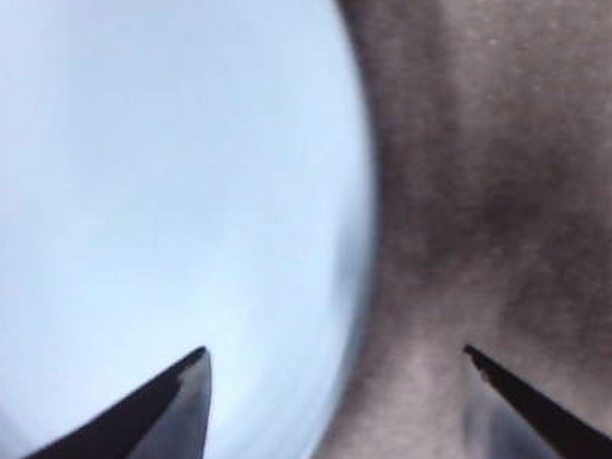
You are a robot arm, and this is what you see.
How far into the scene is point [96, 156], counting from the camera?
Roughly 0.206 m.

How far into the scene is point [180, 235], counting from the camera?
Roughly 0.190 m.

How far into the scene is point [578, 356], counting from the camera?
Roughly 0.143 m.

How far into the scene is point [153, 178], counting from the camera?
Roughly 0.195 m.

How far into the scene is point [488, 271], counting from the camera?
Roughly 0.152 m.

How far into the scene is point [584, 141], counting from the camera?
Roughly 0.141 m.

